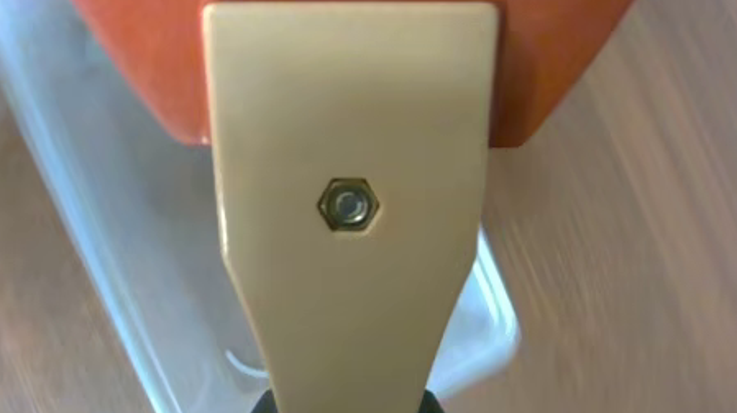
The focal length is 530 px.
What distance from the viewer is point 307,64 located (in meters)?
0.061

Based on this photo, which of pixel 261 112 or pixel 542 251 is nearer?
pixel 261 112

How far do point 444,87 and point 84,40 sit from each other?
0.377 metres

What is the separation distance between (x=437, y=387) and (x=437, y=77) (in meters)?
0.341

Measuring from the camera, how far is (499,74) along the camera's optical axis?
0.211 ft

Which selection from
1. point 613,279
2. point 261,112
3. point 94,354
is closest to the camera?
point 261,112

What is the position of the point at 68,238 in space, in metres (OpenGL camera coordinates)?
(-0.205, -0.022, -0.352)

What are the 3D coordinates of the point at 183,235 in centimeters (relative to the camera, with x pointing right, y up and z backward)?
(-12.8, -2.0, -35.9)

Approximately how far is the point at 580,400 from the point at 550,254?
0.105 m

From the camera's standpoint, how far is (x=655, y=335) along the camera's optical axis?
1.269 feet

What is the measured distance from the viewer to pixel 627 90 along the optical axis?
396 mm

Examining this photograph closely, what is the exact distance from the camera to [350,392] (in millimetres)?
77

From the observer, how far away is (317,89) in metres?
0.062

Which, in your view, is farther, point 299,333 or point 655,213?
point 655,213

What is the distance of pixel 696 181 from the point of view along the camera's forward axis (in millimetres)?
397

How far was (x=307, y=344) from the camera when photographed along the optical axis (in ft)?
0.241

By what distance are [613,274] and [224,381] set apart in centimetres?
28.4

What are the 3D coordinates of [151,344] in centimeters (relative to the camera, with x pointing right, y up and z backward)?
(-14.8, -9.4, -35.3)

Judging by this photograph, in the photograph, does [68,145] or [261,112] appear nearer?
[261,112]

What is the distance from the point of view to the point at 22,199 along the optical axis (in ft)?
1.150

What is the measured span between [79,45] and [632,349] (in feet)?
1.458

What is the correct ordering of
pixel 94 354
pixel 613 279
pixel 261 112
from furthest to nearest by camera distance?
pixel 613 279
pixel 94 354
pixel 261 112

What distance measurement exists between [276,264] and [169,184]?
318 mm
